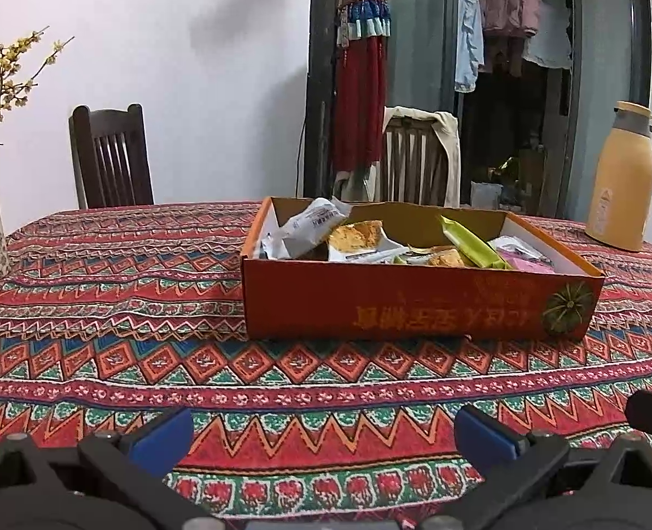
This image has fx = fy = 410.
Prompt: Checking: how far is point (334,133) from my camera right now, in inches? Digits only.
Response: 65.7

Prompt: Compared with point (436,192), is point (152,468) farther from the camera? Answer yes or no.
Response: no

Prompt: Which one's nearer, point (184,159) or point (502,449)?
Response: point (502,449)

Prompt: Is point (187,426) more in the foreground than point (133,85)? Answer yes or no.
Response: yes

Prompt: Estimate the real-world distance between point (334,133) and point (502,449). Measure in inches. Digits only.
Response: 66.3

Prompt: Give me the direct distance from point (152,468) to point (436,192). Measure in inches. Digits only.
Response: 70.9

